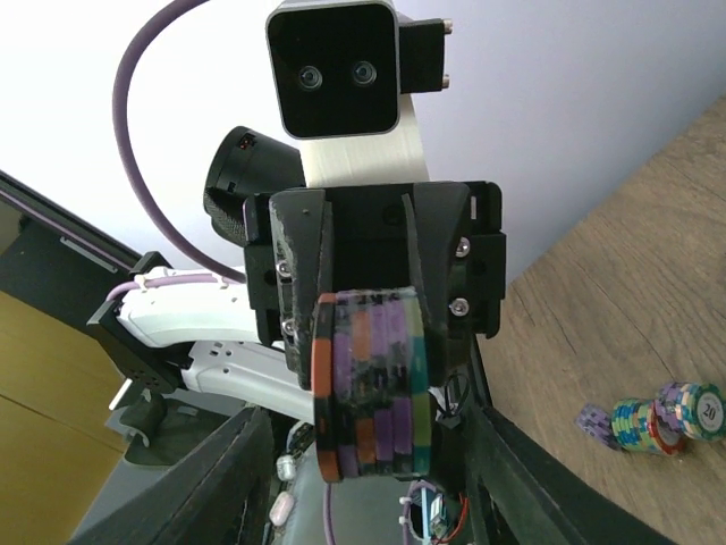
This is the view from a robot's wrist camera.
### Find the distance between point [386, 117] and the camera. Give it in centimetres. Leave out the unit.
15.8

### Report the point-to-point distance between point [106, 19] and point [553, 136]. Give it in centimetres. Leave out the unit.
60.1

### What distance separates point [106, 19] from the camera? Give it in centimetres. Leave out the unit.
54.6

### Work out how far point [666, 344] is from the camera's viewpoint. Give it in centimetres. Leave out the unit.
38.8

